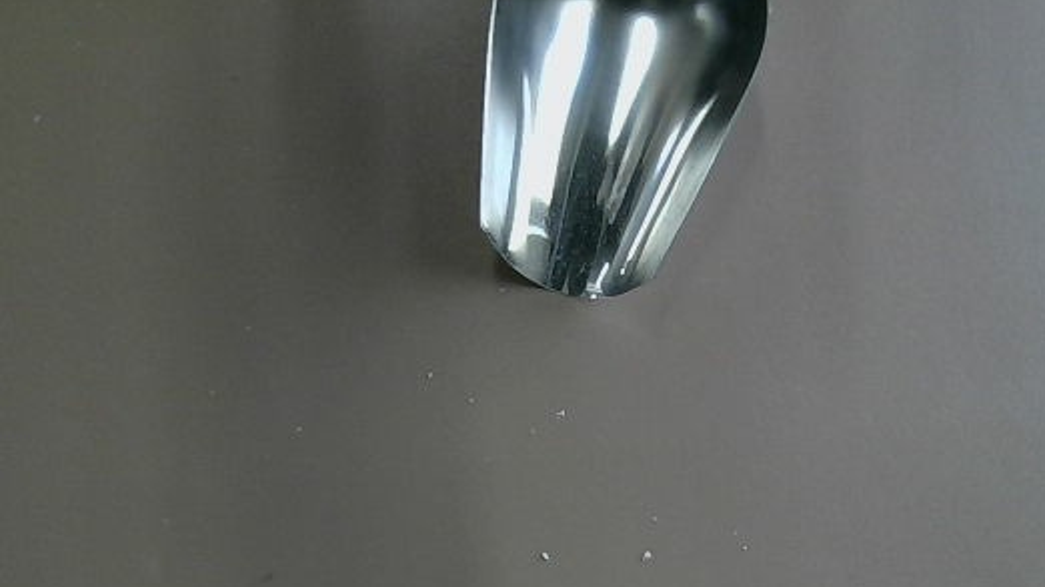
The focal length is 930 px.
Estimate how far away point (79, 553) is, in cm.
35.6
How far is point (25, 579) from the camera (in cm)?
35.5
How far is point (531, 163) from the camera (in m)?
0.340
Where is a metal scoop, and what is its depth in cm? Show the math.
Pixel: (629, 27)
Edges: (488, 99), (731, 116)
Size in pixels = sqrt((731 - 488)^2 + (116 - 99)^2) = 244 px
Physical size: about 9.0 cm
Depth = focal length * physical size / size in pixels = 930 * 9.0 / 244 = 34.3 cm
